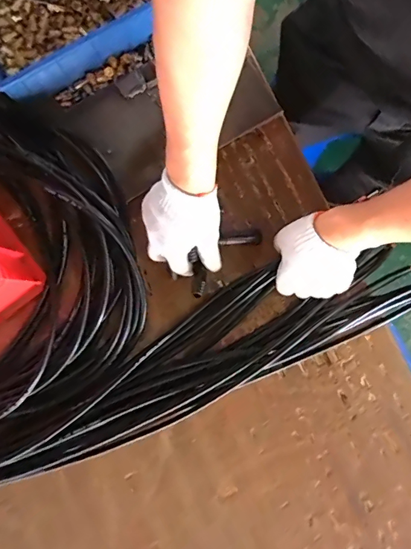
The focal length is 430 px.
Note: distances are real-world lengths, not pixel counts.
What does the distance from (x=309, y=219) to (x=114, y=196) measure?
0.287m

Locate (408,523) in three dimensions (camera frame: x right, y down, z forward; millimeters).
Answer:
(279, 338, 593)

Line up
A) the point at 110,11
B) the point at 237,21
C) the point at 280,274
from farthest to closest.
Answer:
the point at 110,11, the point at 280,274, the point at 237,21

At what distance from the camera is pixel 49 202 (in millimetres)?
612

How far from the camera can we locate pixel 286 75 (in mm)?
715

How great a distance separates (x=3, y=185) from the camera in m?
0.631

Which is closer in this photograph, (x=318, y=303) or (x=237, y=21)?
(x=237, y=21)

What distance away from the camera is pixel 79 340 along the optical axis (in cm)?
60.8

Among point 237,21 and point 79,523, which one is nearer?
point 237,21

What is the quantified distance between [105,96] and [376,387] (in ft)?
1.933

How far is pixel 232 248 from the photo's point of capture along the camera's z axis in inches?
24.58

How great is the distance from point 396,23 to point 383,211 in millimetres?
179

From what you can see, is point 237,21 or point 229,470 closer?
point 237,21

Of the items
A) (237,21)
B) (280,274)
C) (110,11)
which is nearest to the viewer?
(237,21)

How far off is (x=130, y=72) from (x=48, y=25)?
13.6 centimetres

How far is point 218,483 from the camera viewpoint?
61.0cm

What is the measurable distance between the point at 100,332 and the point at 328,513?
1.305 ft

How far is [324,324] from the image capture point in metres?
0.589

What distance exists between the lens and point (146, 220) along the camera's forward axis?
0.557 m

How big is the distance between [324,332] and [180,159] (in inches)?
12.01

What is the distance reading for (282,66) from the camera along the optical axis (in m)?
0.712

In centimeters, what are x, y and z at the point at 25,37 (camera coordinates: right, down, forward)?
(-26.9, -35.8, 64.1)

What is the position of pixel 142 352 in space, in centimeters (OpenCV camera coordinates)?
(-8.5, 10.6, 61.6)
